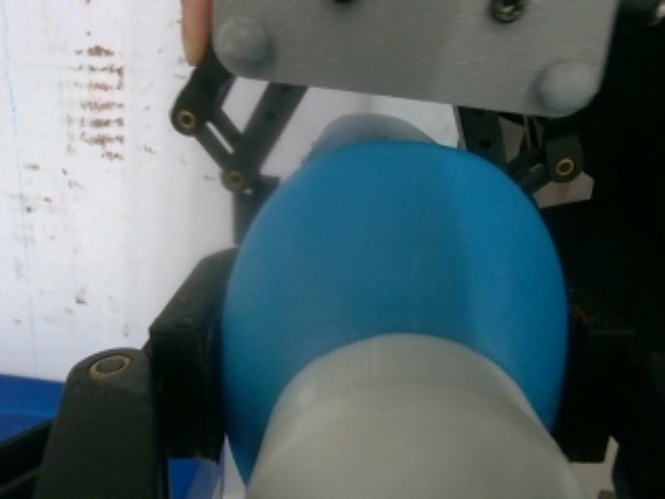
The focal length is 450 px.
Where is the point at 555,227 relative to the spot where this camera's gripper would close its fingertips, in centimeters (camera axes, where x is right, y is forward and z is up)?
(22.7, 36.4, 3.1)

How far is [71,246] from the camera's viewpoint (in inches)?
14.14

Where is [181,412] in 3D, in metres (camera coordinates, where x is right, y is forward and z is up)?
(-0.026, 0.077, -0.028)

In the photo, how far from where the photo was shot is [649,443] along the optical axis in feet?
0.213

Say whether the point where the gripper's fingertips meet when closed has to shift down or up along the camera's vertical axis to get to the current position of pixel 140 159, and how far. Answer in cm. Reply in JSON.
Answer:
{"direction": "up", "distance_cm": 7.6}

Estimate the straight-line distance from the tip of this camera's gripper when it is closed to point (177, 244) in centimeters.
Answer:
27.6

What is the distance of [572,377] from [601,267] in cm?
41.7

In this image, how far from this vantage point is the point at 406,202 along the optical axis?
0.076m

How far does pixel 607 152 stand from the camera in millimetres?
437

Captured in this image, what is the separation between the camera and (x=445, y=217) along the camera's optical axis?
7.6 cm

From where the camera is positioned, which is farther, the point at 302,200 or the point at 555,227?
the point at 555,227

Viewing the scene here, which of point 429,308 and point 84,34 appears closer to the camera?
point 429,308

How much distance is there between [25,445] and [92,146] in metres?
0.316

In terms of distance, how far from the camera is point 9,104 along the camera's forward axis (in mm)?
319

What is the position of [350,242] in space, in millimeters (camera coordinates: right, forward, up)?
(3, 74, 1)

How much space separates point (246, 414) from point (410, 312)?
0.109 feet

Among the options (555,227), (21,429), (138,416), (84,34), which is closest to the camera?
(138,416)

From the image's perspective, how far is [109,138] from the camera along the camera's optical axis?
1.084 feet

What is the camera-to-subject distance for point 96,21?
30.5 centimetres

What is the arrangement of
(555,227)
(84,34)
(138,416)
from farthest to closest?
(555,227) > (84,34) > (138,416)

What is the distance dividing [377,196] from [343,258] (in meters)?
0.013

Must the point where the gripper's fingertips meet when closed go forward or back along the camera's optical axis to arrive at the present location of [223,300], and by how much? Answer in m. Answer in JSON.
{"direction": "back", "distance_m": 0.028}

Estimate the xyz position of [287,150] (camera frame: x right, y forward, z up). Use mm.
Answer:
(-33, 333, 73)

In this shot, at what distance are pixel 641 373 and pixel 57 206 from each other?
0.384 metres

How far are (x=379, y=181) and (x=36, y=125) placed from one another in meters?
0.343

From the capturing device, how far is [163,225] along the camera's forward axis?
352 millimetres

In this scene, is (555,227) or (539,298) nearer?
(539,298)
